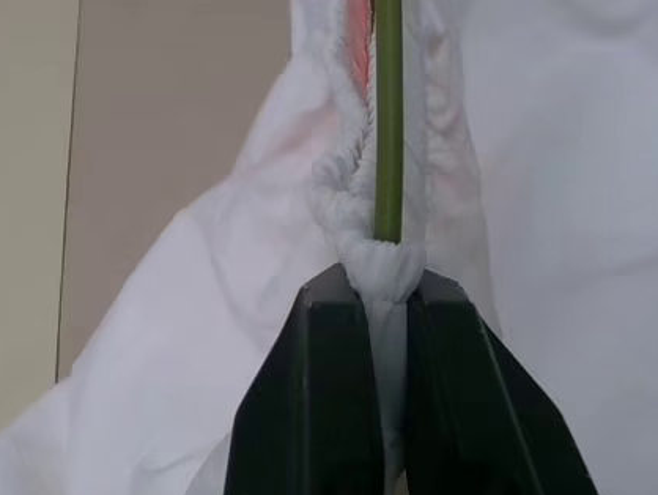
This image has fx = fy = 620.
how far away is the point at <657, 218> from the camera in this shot 21.5 cm.
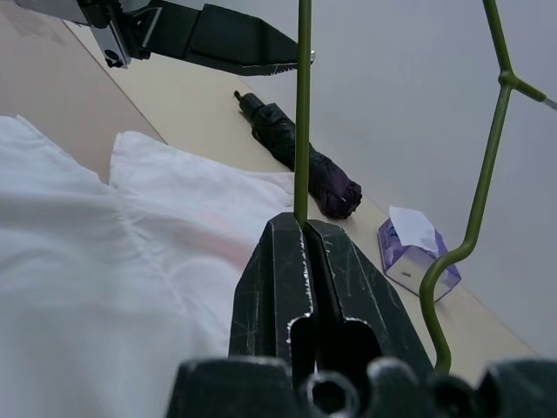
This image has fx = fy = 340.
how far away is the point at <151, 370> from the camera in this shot 19.9 cm.
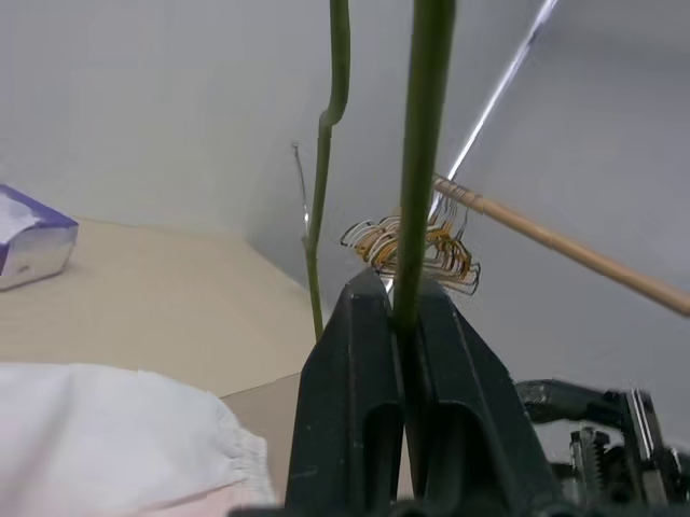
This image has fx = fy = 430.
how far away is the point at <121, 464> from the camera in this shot 26.2 cm.
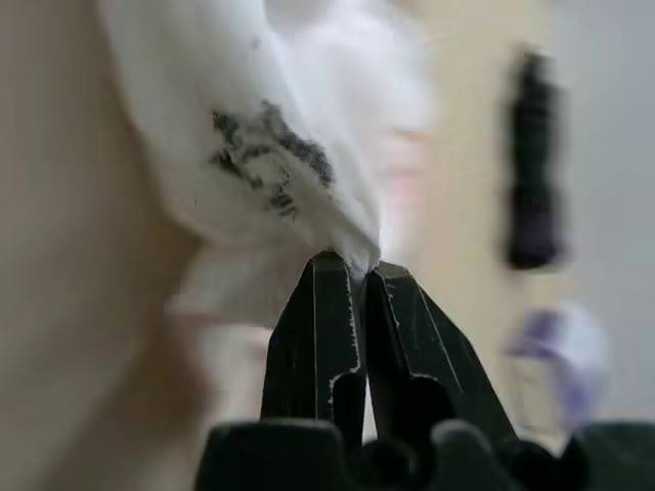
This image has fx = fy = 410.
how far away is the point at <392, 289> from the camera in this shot 7.4 cm.
